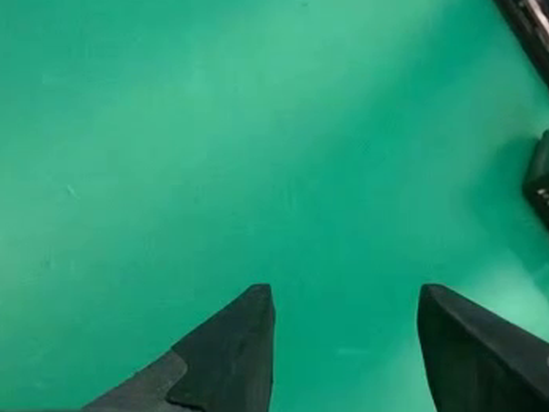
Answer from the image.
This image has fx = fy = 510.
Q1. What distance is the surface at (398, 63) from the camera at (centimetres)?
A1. The surface at (398, 63) lies at roughly 42.9 cm from the camera.

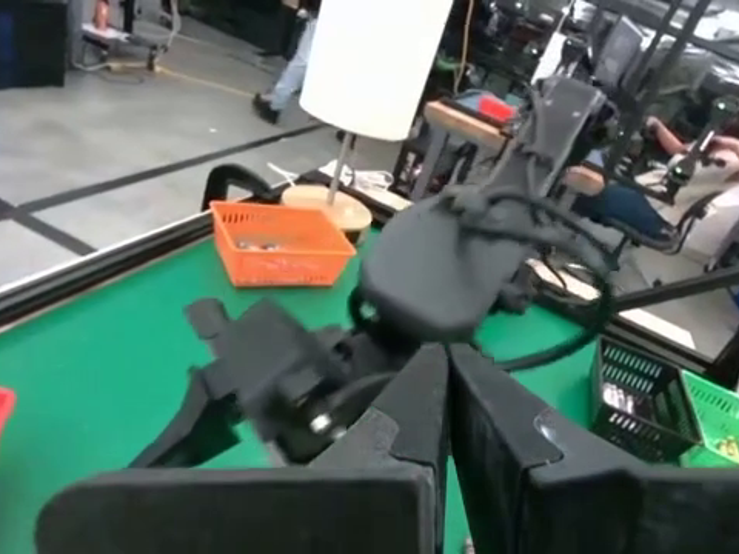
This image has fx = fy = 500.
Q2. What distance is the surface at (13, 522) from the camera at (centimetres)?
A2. The surface at (13, 522) lies at roughly 31.3 cm from the camera.

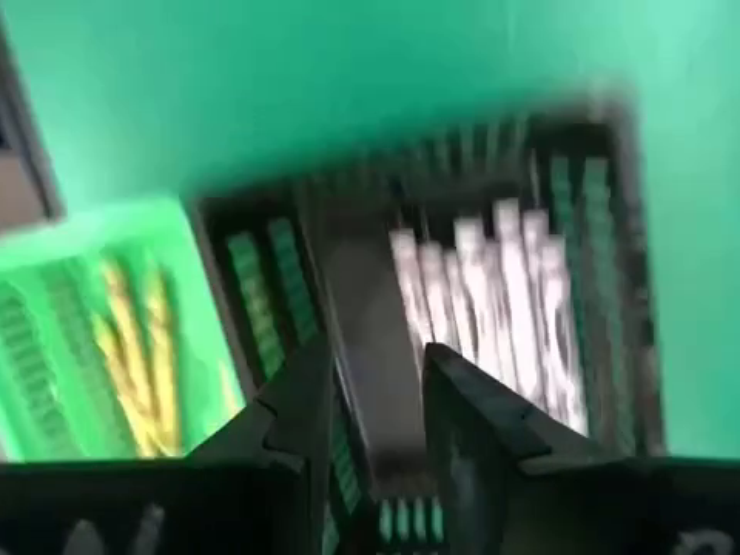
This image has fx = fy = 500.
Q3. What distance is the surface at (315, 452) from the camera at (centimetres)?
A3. The surface at (315, 452) lies at roughly 7.5 cm from the camera.

